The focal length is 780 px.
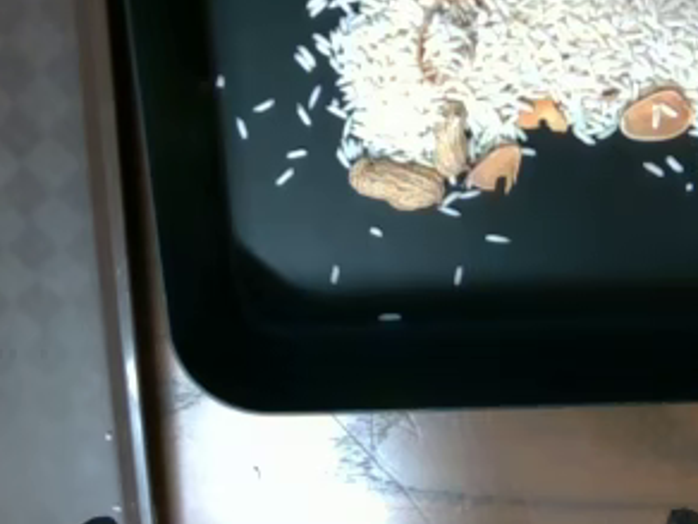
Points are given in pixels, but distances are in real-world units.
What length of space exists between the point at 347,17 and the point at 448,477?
14.9 centimetres

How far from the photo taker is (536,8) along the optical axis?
21.1cm

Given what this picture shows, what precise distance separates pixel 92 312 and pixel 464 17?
0.144 m

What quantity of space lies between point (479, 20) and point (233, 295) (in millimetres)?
107

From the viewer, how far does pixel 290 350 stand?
0.782 feet

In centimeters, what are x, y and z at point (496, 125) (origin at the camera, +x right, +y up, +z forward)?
(4.2, 3.9, 22.1)

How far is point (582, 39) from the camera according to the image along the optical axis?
0.213 m

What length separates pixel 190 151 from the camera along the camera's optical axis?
0.220 meters

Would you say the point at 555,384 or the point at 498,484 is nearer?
the point at 555,384

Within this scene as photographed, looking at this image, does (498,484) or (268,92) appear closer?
(268,92)

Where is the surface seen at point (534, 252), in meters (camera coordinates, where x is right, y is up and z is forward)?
(0.056, 0.003, 0.232)

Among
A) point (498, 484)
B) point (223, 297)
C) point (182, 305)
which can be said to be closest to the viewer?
point (182, 305)

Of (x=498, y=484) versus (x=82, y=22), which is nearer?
(x=82, y=22)

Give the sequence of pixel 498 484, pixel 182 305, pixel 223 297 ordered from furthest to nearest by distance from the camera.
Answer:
pixel 498 484 → pixel 223 297 → pixel 182 305

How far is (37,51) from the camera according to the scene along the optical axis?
0.749 ft

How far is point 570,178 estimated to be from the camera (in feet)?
0.736

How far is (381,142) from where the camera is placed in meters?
0.226

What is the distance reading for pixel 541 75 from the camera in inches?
8.50

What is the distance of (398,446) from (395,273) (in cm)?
6.0

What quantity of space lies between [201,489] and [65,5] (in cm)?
15.8

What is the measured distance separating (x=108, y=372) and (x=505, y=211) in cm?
13.5

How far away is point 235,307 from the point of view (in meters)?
0.239

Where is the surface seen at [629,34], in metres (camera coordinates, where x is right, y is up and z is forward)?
(0.077, 0.062, 0.211)
